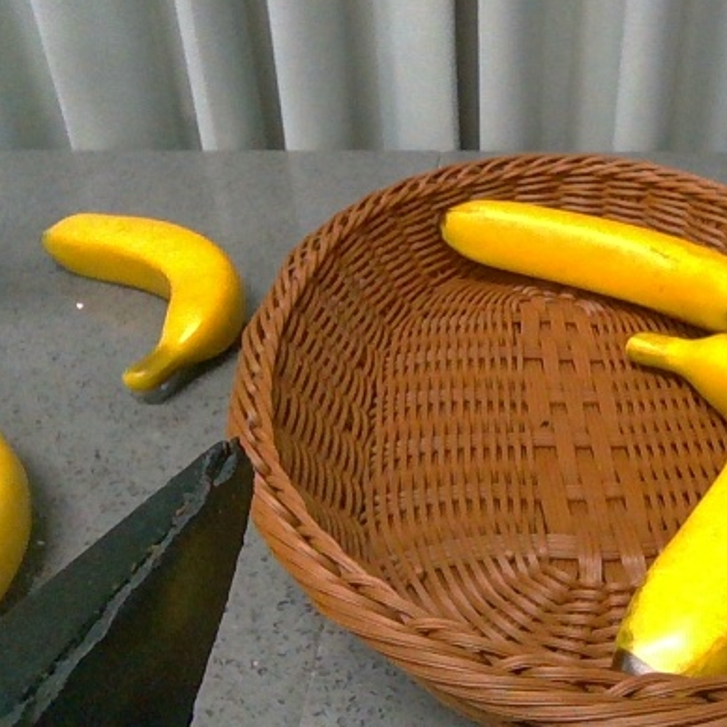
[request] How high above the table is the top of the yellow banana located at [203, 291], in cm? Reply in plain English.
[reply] Measured up from the table, the highest point of the yellow banana located at [203, 291] is at 3.8 centimeters.
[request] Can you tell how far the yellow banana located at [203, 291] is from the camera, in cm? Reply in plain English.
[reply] The camera is separated from the yellow banana located at [203, 291] by 38.5 centimeters.
